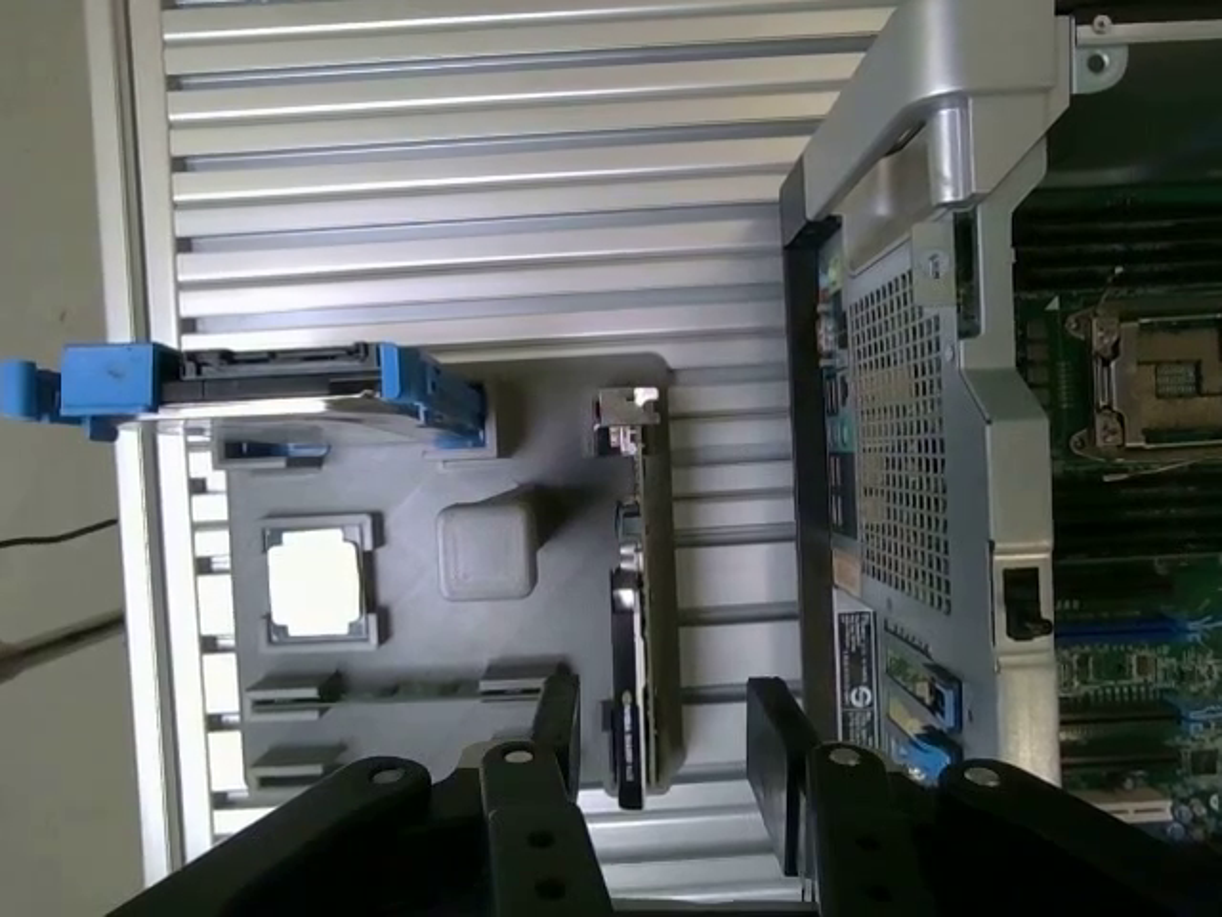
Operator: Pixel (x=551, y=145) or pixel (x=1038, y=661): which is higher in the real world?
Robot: pixel (x=1038, y=661)
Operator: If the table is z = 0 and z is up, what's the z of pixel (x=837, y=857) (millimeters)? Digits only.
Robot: 289
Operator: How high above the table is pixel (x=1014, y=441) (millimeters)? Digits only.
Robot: 171
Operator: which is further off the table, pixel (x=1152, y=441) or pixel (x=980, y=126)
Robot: pixel (x=980, y=126)
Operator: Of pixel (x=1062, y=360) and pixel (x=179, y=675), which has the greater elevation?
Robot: pixel (x=1062, y=360)
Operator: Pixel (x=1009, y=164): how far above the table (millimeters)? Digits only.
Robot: 166
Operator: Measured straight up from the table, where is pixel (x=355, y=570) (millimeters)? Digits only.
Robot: 22
